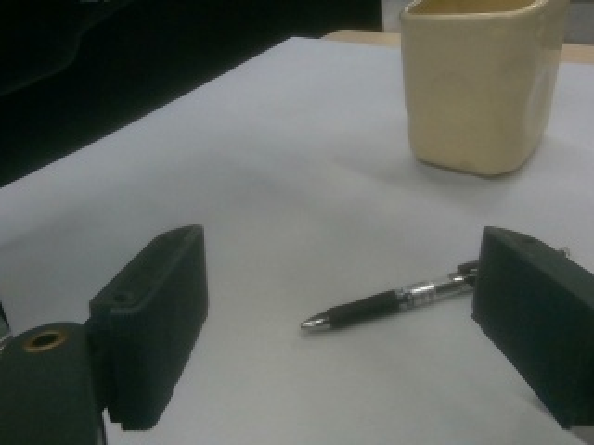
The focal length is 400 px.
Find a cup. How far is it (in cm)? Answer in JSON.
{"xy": [479, 43], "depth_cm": 22.4}
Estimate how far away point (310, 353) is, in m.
0.21
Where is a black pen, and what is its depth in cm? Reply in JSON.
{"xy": [426, 292], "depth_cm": 21.7}
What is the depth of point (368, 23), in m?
1.34
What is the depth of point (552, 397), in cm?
7.6
